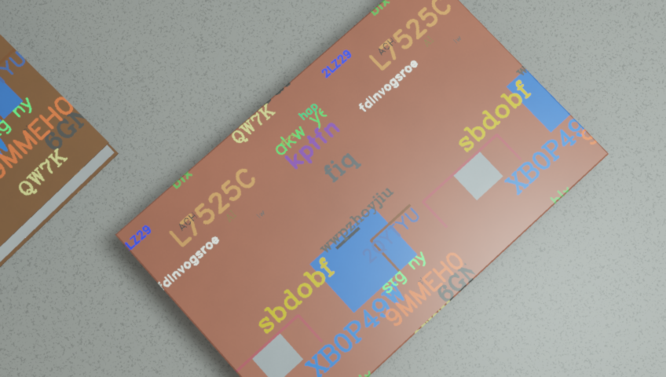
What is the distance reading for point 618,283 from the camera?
0.630 meters

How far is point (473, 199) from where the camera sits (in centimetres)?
61.3

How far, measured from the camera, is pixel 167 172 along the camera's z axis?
2.106 feet

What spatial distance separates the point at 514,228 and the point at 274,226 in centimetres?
13.3

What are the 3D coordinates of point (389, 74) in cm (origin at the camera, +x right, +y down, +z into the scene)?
(3.2, -6.5, 62.6)

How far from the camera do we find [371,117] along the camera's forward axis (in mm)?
621

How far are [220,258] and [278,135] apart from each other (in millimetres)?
76

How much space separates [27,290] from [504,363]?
274 mm

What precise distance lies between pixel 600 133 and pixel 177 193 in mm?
247

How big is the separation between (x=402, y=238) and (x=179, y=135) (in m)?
0.145

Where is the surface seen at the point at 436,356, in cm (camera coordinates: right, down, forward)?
(5.8, 9.4, 62.3)

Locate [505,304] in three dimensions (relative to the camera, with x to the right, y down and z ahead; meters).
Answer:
(0.098, 0.066, 0.628)

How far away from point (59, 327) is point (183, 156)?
12.0cm

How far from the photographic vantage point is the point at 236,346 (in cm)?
59.8

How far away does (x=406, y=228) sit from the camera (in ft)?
2.001

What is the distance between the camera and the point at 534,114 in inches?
24.48

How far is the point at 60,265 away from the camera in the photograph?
63.2cm

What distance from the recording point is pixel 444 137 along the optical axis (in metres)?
0.619
